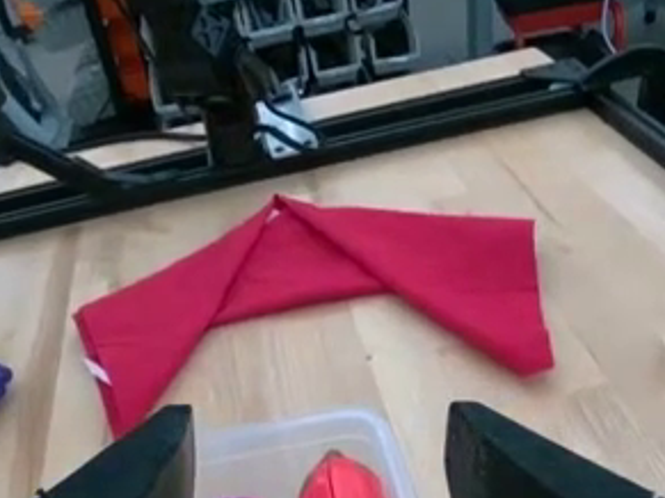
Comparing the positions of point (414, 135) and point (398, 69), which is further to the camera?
point (398, 69)

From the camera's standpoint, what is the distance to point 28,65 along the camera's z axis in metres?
2.811

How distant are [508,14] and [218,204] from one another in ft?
8.671

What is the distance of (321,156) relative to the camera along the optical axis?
0.784 metres

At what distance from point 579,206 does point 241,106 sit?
0.328 metres

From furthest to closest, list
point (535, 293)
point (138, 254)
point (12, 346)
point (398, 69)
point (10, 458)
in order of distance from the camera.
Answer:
point (398, 69) > point (138, 254) > point (12, 346) > point (535, 293) > point (10, 458)

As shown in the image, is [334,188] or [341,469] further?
[334,188]

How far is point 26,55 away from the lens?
286.3 centimetres

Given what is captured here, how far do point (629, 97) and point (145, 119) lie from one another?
2381 mm

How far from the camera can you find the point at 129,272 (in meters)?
0.664

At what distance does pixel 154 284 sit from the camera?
0.613 m

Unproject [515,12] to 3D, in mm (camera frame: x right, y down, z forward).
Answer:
(714, -936, 3092)

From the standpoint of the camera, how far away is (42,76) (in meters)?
2.871

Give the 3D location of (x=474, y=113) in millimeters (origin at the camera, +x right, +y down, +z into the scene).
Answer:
(145, -141, 802)

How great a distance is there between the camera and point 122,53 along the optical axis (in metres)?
2.791

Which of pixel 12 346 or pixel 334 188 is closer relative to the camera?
pixel 12 346

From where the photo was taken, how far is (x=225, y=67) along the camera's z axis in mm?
687

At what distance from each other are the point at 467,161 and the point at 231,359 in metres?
0.341

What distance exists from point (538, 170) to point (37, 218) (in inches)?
19.87

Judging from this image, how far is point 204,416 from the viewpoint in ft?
1.628

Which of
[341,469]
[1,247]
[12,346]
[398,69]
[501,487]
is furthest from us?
[398,69]

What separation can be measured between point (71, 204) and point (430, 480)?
1.643 ft

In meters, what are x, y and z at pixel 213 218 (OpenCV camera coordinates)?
(-0.120, -0.030, 0.729)
